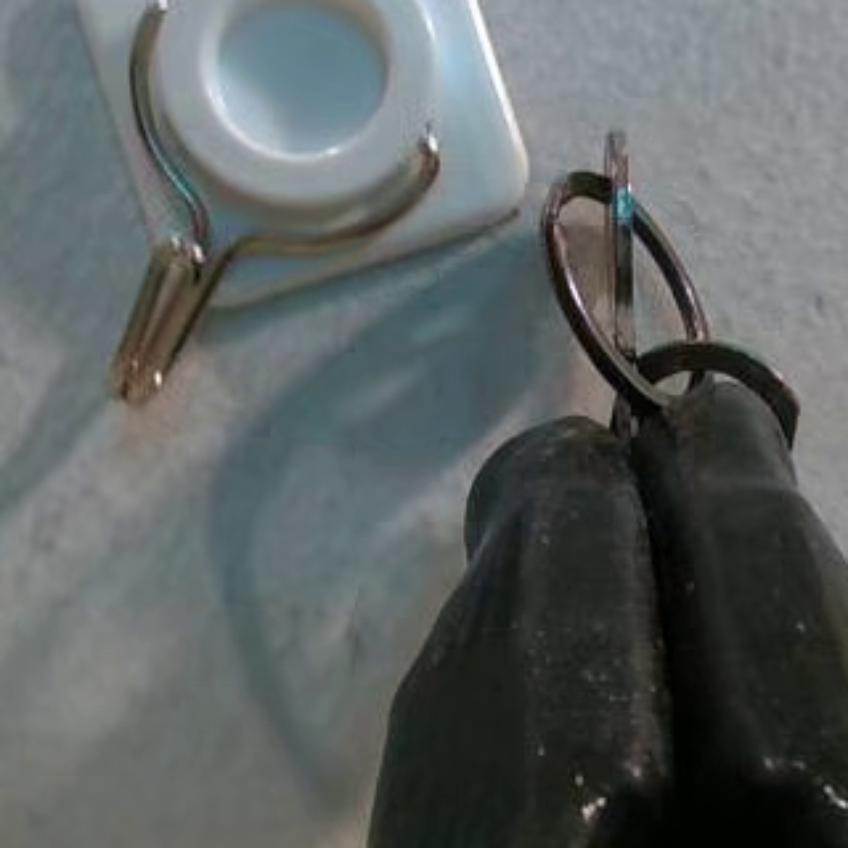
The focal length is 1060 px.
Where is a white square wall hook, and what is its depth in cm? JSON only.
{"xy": [292, 51], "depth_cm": 11.8}
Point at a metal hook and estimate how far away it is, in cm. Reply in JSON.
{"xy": [181, 276], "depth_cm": 11.9}
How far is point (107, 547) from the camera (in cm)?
12.6
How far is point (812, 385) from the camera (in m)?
0.132
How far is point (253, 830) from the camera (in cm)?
12.9
